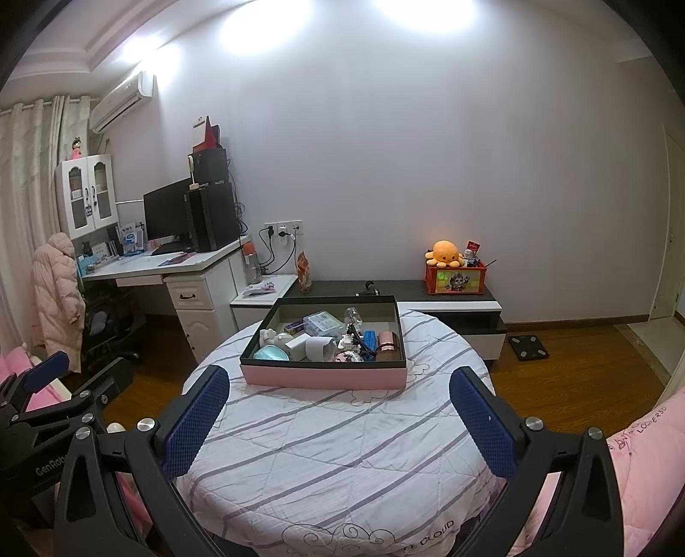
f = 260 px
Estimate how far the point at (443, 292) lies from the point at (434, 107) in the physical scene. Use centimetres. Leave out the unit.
105.3

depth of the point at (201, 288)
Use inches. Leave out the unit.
47.9

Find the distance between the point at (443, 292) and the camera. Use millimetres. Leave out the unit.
1352

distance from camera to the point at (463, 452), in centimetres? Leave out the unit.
27.3

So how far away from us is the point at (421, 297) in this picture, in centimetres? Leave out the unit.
134.4

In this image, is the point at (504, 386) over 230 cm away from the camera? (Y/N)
N

